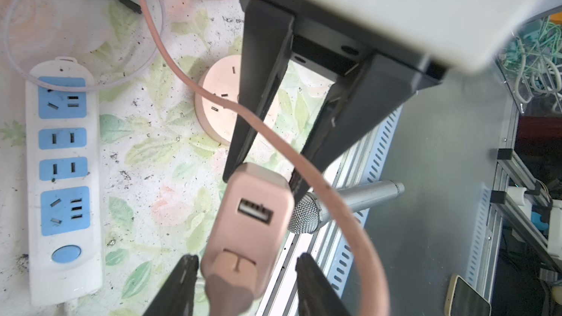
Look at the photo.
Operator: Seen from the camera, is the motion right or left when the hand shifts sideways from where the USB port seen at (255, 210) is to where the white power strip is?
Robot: Left
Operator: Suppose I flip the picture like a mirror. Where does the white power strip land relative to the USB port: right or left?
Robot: Right
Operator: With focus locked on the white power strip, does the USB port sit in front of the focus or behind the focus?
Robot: In front of the focus
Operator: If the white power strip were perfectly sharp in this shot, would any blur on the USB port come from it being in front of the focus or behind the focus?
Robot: In front of the focus
